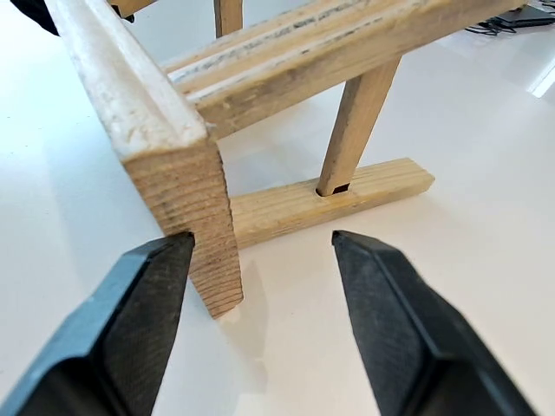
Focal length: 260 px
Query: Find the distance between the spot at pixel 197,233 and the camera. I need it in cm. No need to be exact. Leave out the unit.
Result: 11
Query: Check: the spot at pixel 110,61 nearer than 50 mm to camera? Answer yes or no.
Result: no
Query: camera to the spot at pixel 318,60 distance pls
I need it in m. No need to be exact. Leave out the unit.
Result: 0.09
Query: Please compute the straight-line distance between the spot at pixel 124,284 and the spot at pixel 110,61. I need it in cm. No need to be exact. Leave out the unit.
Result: 9
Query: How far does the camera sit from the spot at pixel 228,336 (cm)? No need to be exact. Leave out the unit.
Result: 17
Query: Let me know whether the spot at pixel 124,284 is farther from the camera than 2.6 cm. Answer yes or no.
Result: yes
